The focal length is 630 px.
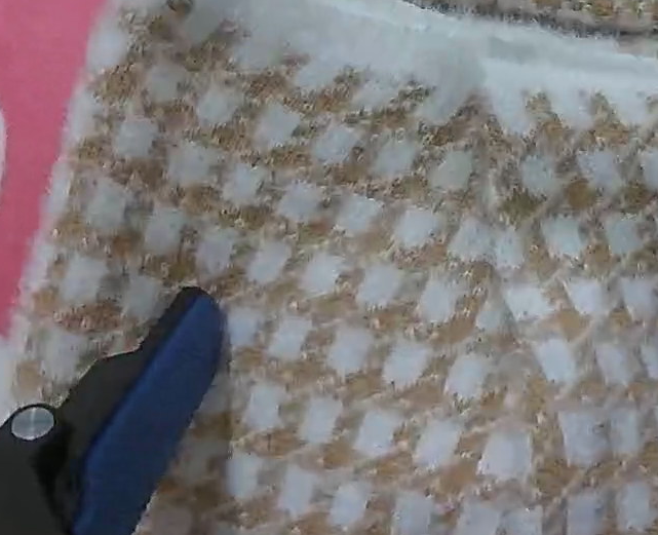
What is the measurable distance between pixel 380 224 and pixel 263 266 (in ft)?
0.078

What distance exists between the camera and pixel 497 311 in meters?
0.109

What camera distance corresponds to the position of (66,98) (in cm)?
16.2

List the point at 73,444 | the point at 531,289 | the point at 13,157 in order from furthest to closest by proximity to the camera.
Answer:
the point at 13,157 → the point at 531,289 → the point at 73,444

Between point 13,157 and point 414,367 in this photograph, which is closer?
point 414,367

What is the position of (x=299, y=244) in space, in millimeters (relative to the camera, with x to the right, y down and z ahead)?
(-6, -4, 120)

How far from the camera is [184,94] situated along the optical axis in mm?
119

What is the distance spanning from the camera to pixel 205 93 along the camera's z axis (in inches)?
4.78

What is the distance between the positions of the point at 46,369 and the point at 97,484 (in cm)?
3.9

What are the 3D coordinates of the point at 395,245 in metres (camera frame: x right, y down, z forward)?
(0.012, -0.004, 0.117)

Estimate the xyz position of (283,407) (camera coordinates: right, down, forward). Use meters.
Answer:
(-0.009, 0.025, 0.112)

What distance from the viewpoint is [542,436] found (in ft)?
0.327

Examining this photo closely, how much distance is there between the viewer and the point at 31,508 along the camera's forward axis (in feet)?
0.218

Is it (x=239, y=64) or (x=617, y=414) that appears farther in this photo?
(x=239, y=64)

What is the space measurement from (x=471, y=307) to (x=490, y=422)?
0.069 ft

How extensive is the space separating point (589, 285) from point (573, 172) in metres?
0.022

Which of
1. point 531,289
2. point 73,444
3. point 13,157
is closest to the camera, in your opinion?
point 73,444

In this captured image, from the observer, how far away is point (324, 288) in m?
0.117

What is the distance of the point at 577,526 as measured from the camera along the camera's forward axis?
9.5cm

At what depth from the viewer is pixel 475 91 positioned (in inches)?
4.60

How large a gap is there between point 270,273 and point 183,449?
3.8 centimetres

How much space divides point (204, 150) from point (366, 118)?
0.033 meters
